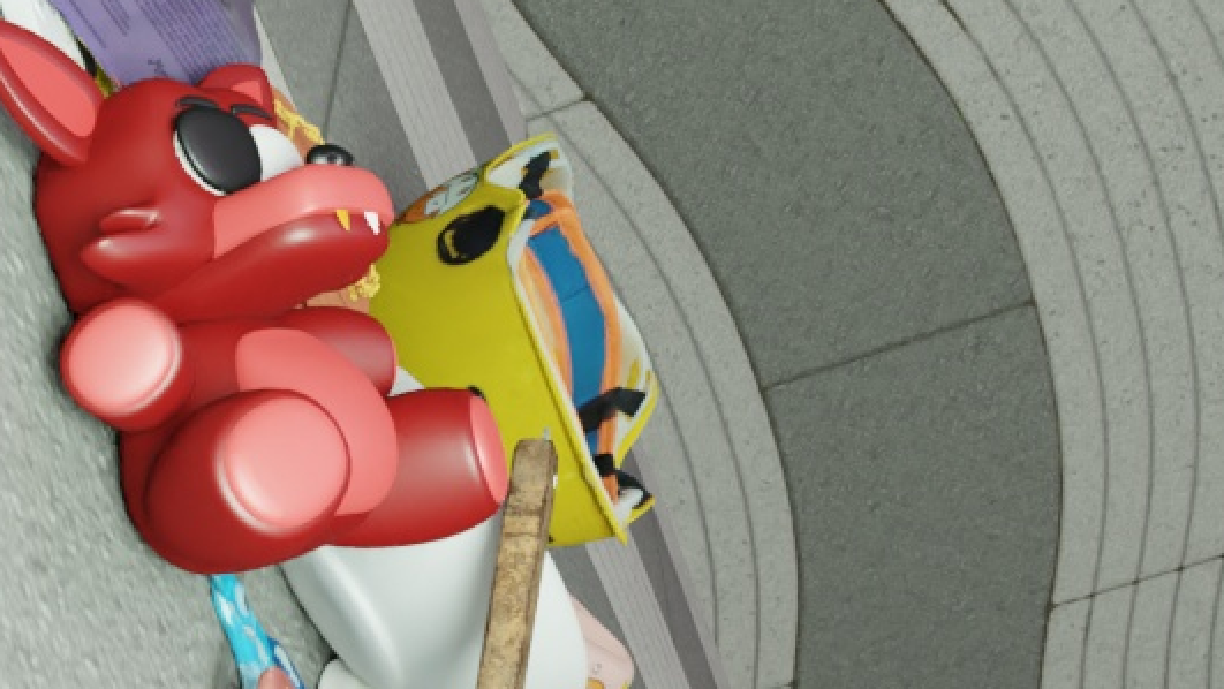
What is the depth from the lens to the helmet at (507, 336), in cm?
114.9
